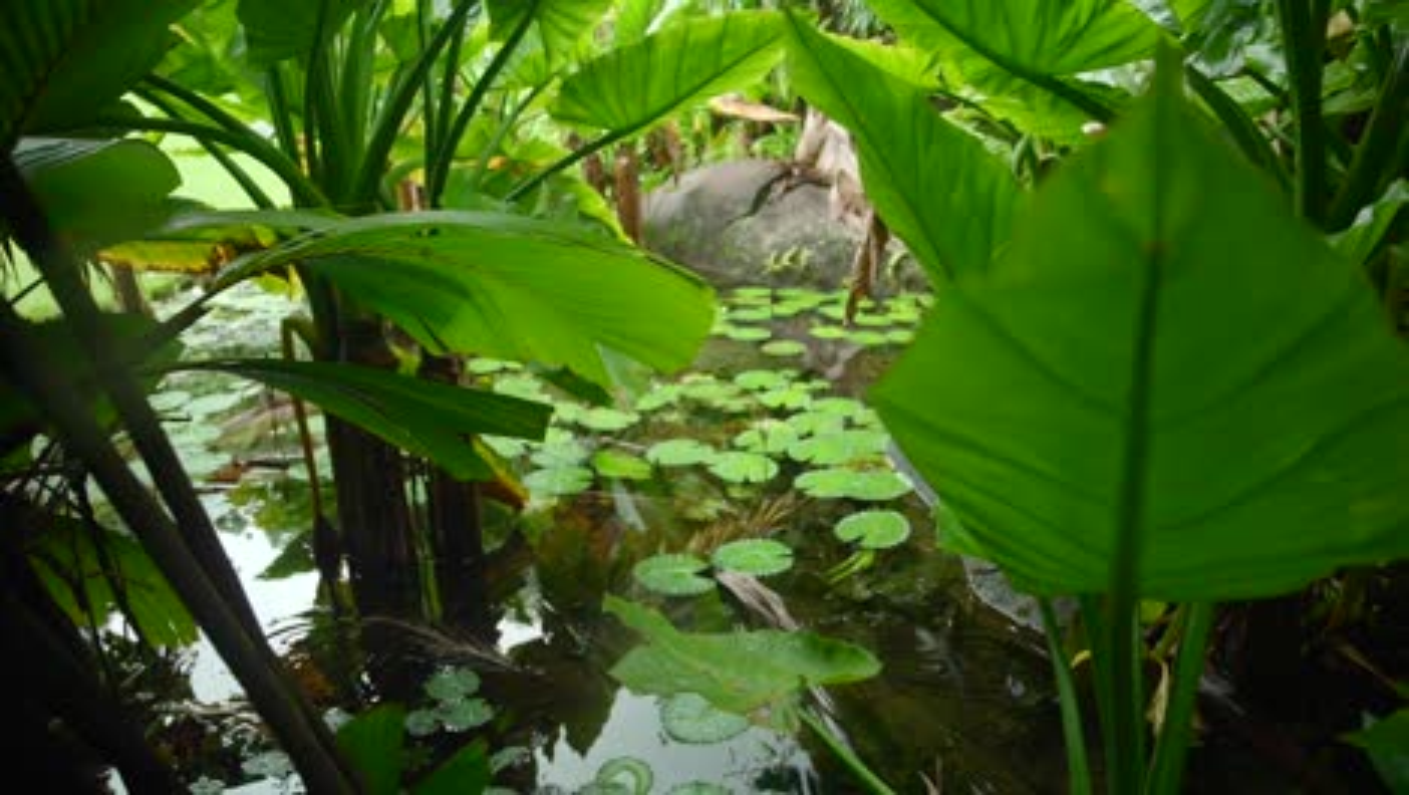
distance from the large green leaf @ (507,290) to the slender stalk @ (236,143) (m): 0.8
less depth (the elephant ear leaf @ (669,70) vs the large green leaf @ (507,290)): large green leaf
